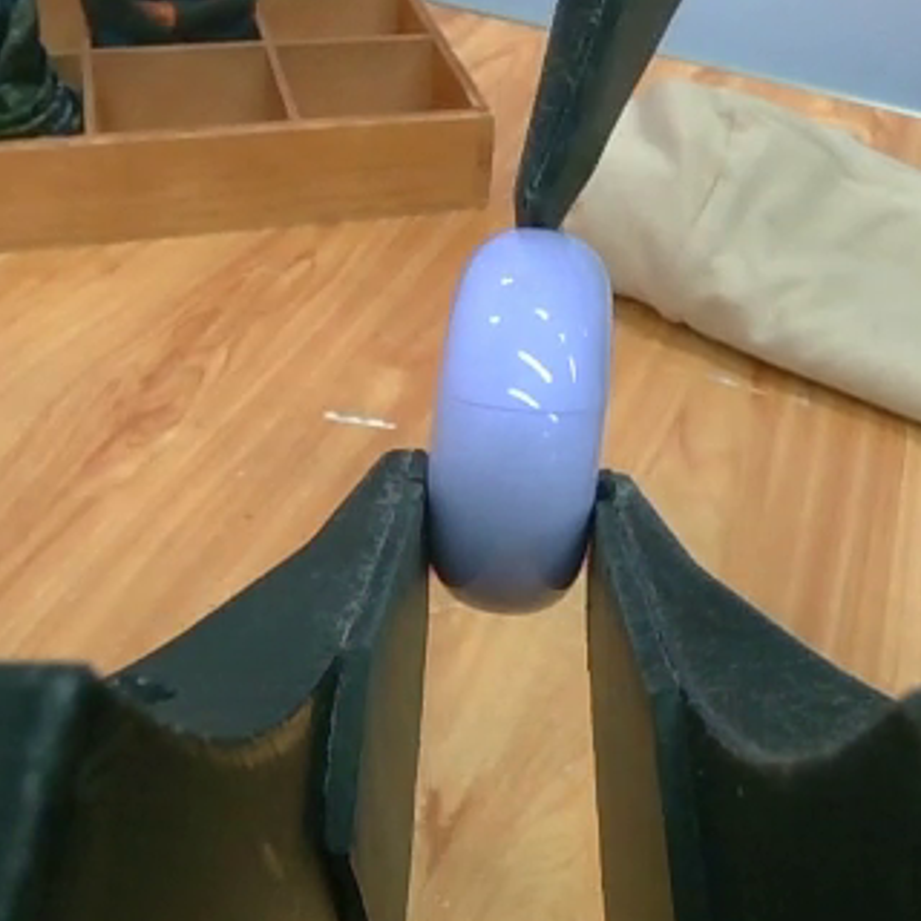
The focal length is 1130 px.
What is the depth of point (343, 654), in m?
0.083
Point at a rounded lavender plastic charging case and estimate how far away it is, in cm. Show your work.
Location: (525, 381)
Edges: (495, 607), (543, 230)
Apparent span = √((543 - 495)² + (607 - 230)²) = 380 px
Real span ≈ 4.6 cm
Depth = focal length · real span / apparent span = 1130 · 4.6 / 380 = 13.7 cm
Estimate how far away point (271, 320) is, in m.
0.452
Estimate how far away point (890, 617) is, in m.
0.357
